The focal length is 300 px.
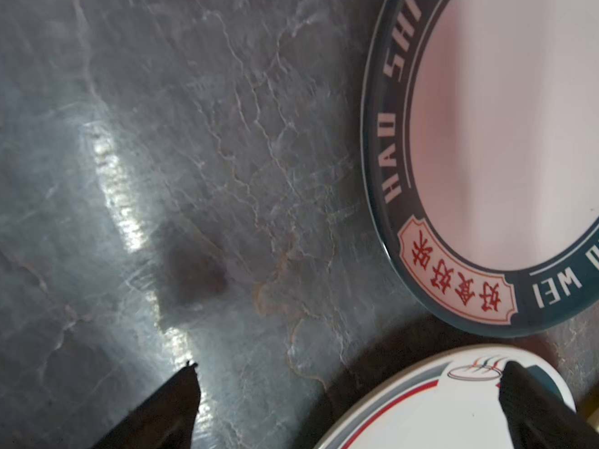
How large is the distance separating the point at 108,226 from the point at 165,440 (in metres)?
0.064

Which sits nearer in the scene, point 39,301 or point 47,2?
point 47,2

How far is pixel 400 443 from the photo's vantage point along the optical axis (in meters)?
0.155

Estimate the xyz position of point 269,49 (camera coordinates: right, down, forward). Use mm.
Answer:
(-10, -56, 105)

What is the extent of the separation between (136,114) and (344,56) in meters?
0.072

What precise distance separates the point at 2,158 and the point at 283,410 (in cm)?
13.2

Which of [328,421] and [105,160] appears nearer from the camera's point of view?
[105,160]

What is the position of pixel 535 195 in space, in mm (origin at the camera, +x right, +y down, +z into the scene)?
(114, -13, 130)

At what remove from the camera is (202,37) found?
0.102 metres

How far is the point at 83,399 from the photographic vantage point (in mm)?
130

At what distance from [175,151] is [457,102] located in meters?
0.106

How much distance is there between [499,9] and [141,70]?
12.9 cm

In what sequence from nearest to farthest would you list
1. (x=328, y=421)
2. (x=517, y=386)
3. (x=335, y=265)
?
(x=517, y=386), (x=335, y=265), (x=328, y=421)

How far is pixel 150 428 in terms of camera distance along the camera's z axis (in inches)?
3.21

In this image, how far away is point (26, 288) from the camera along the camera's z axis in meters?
0.116

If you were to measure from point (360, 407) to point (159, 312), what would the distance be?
0.089 meters

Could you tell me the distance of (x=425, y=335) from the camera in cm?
14.9

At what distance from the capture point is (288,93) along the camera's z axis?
0.360ft

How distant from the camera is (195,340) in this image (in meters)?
0.130

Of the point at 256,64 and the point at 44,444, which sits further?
the point at 44,444

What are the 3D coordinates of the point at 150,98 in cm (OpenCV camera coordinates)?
(-4.6, -3.8, 10.5)

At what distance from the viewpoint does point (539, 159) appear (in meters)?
0.125

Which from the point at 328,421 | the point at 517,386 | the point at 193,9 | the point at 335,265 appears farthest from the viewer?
the point at 328,421
